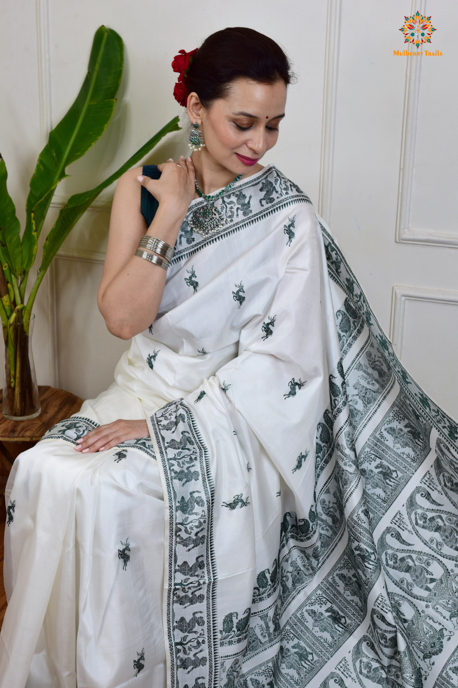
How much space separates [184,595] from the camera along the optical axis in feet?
4.51

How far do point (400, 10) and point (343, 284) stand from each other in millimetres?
844

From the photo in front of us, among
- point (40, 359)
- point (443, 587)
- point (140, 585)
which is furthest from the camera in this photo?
point (40, 359)

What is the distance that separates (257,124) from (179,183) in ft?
0.83

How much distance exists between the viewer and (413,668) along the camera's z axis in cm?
151

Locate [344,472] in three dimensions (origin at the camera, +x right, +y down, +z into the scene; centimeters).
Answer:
(30, 34, 159)

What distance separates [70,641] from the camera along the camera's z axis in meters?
1.33

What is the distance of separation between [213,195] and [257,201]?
121mm

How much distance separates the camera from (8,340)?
2150 millimetres

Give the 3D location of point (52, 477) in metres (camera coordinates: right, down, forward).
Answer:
(-0.39, 0.29, 1.33)

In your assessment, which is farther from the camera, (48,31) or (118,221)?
(48,31)

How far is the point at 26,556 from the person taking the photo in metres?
1.34

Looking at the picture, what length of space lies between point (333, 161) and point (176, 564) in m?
1.32

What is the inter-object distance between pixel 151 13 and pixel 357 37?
71 cm

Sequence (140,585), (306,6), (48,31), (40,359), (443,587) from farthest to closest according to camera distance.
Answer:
(40,359) → (48,31) → (306,6) → (443,587) → (140,585)

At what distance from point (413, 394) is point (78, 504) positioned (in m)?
0.94

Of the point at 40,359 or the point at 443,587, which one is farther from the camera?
the point at 40,359

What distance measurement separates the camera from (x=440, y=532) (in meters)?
1.62

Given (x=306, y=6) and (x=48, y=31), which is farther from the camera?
(x=48, y=31)

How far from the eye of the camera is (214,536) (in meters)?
1.40

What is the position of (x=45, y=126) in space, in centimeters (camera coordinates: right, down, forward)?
(-70, -83, 230)

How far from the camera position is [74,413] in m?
2.29

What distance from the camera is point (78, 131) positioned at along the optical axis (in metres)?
2.04
